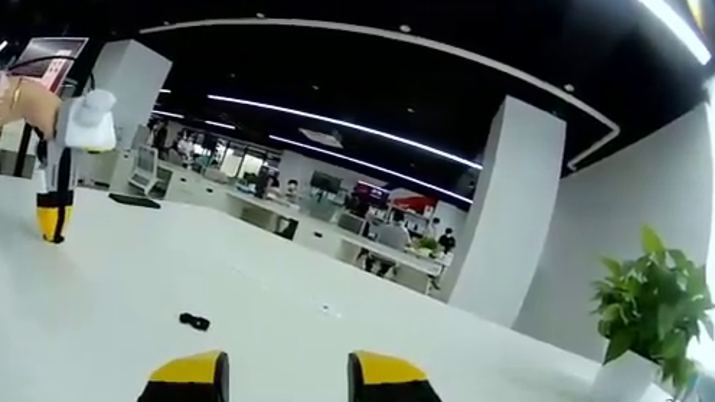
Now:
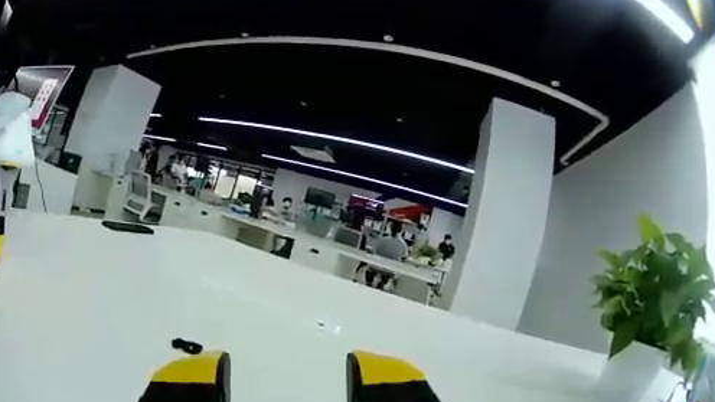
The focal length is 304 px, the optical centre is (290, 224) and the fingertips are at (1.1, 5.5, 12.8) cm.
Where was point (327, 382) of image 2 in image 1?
[329, 368]
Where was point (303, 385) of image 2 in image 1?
[305, 370]
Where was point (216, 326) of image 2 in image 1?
[222, 304]
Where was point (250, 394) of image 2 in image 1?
[251, 380]
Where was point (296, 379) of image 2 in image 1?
[298, 363]
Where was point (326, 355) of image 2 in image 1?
[328, 340]
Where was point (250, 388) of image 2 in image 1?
[251, 373]
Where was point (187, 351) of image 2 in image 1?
[195, 327]
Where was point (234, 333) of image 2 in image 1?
[240, 313]
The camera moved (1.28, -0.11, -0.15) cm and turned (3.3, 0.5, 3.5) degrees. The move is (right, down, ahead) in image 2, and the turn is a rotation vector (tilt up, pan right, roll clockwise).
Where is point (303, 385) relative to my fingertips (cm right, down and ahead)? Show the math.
Same point in image 1: (305, 370)
Lens distortion: too large to triangulate
Estimated depth ≈ 27.4 cm
Right of the camera ≈ 1.3 cm
Down from the camera ≈ 16.2 cm
Offset = (right, down, depth) − fingertips = (1.3, 16.2, 27.4) − (1.1, 5.5, 12.8) = (0.2, 10.7, 14.6) cm
Between the fingers? no
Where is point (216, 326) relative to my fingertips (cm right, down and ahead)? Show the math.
Same point in image 1: (222, 304)
Lens distortion: small
Without the rotation = (222, 304) rotated by (-3.3, -0.5, -3.5) degrees = (224, 327)
Disparity in x = 224 − 216 = 8 px, too small to triangulate
Estimated depth ≈ 36.1 cm
Right of the camera ≈ -9.3 cm
Down from the camera ≈ 12.9 cm
Offset = (right, down, depth) − fingertips = (-9.3, 12.9, 36.1) − (1.1, 5.5, 12.8) = (-10.4, 7.4, 23.3) cm
Between the fingers? no
